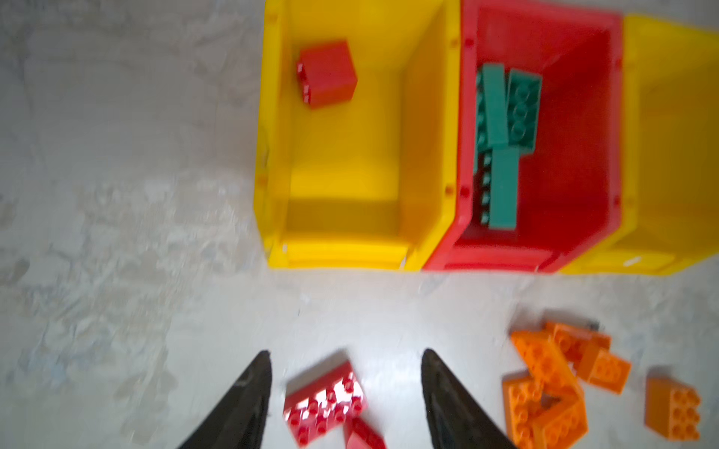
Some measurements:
[request] sideways move needed to align with the yellow bin seen at (355,169)?
[reply] 0.5 inches to the right
[request] Operator here: in the gripper camera, should I jog up or down to aim at the green brick seen at (525,83)?
[reply] up
[request] How far laterally do the gripper fingers have to travel to be aligned with the red lego seen at (330,401)?
[reply] 0.4 inches to the left
[request] Does reaching the red bin seen at (563,42) mean moving the hand left or right?
[reply] right
[request] In the gripper's frame of reference, is the red bin seen at (563,42) up or down from the jaws' axis, and how much?
[reply] 4.4 inches up
[request] Can you confirm the green brick seen at (525,83) lies to the right of the end effector? Yes or no?
[reply] yes
[request] What is the projected distance from the fingertips to the red lego seen at (330,401) along the approach direction?
[reply] around 2.3 inches
[request] Going by the picture from the wrist, should the gripper shift up or shift down to point at the red lego seen at (330,401)?
[reply] down
